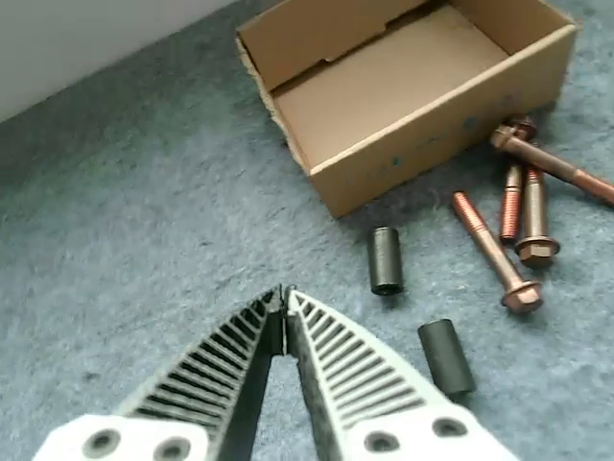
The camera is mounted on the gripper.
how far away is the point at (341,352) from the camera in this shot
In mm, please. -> around 99mm
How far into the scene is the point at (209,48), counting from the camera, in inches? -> around 15.8in
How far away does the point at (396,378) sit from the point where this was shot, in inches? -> around 3.5in
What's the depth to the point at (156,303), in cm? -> around 28.9cm
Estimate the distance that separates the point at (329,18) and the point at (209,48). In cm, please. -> around 14.6cm
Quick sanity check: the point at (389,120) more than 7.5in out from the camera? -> yes
